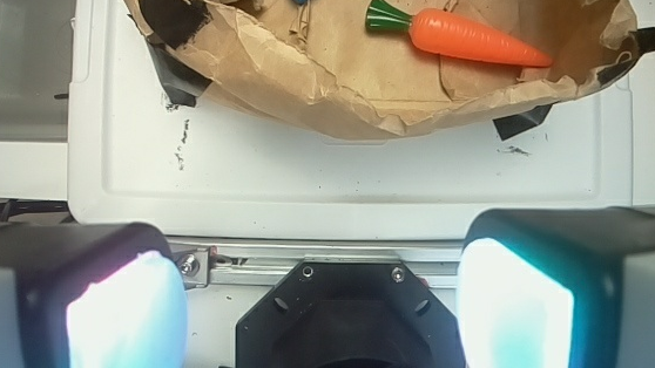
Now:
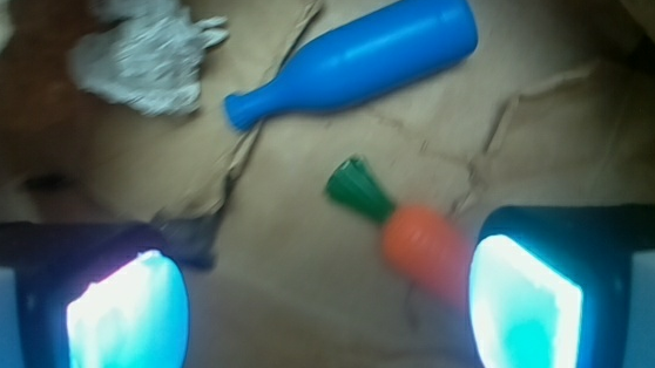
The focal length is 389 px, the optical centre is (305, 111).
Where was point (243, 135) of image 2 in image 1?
[301, 8]
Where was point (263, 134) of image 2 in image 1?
[312, 7]
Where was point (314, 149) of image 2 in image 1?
[347, 7]
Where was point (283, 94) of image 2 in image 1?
out of view
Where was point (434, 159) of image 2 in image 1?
out of view
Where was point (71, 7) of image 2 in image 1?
out of view
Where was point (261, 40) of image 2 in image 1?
out of view
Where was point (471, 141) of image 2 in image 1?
out of view
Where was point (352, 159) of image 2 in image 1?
out of view
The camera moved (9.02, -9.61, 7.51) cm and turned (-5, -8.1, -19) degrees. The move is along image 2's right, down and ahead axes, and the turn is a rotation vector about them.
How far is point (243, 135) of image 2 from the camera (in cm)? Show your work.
In image 1: (301, 8)
Lens distortion: small
Without the rotation = (301, 8) rotated by (5, 8.1, 19) degrees = (397, -17)
Parallax in x = 397 - 243 = 154 px
Pixels from centre = 397 - 305 = 92 px
Depth = (focal length * move right - pixels from centre * move ahead) / parallax = (389 * 9.02 - 92 * 7.51) / 154 = (3508.78 - 690.92) / 154 = 2817.86 / 154 = 18.3 cm
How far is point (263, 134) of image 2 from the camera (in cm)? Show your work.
In image 1: (312, 7)
Lens distortion: small
Without the rotation = (312, 7) rotated by (5, 8.1, 19) degrees = (409, -14)
Parallax in y = -14 - 134 = -148 px
Pixels from centre = -14 - 111 = -125 px
Depth = (focal length * move down - pixels from centre * move ahead) / parallax = (389 * (-9.61) - (-125) * 7.51) / (-148) = (-3738.29 - (-938.75)) / (-148) = -2799.54 / (-148) = 18.9 cm
